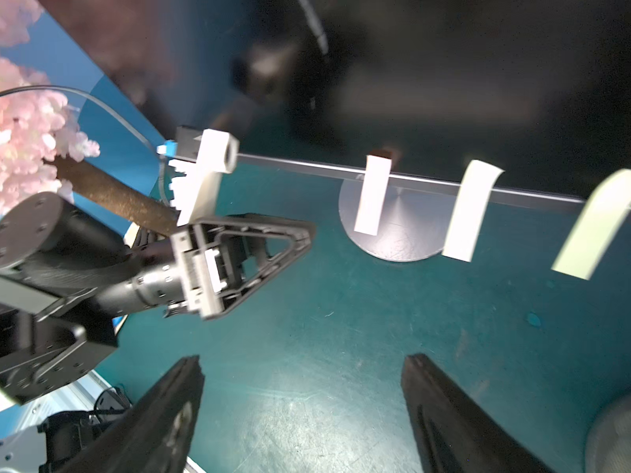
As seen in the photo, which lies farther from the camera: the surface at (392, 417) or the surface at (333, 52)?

the surface at (392, 417)

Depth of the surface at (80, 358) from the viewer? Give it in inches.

approx. 8.4 inches

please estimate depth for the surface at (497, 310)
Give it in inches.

approx. 14.3 inches

